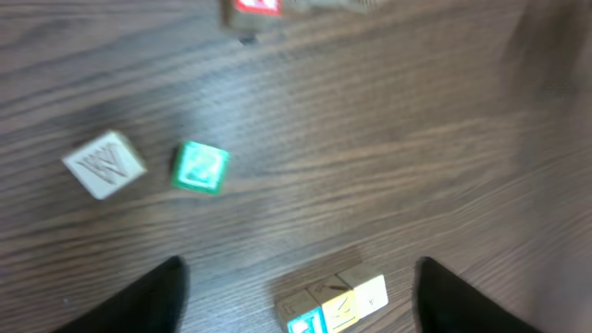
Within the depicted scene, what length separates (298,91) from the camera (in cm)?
24.4

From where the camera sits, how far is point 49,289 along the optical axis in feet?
0.624

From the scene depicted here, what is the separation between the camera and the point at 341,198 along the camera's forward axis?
268 mm

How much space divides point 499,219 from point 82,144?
42.1 cm

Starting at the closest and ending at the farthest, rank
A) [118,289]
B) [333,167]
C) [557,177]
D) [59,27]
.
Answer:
[59,27]
[118,289]
[333,167]
[557,177]

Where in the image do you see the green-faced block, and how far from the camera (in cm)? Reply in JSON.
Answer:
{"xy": [200, 166], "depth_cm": 19.1}

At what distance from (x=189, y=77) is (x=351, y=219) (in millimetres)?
179

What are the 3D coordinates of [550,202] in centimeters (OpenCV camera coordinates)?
(33.5, 4.6, 39.3)

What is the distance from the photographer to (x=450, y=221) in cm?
32.4

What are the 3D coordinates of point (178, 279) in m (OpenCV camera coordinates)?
(-0.035, 0.034, 0.089)

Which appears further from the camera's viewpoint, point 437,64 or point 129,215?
point 437,64

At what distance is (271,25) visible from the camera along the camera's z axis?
0.231 m

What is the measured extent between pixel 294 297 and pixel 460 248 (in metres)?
0.202

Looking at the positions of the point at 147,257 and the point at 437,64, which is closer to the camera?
the point at 147,257

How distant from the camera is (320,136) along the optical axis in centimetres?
25.5

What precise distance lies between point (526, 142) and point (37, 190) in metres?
0.478

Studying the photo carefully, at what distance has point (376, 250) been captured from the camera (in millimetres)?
288

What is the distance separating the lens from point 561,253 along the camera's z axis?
0.412 meters
